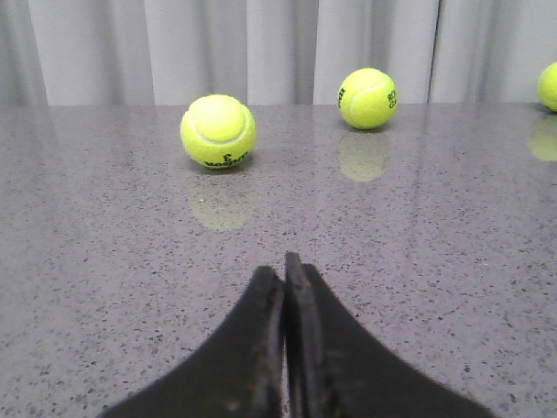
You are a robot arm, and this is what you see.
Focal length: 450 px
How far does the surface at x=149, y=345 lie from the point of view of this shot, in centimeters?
around 21.8 cm
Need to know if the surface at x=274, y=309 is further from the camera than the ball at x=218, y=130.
no
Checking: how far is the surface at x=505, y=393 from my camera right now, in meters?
around 0.189 m
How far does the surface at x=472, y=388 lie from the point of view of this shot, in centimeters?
around 19.2 cm
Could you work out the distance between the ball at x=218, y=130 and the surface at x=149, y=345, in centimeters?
around 21.1 cm
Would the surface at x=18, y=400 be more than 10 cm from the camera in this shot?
yes
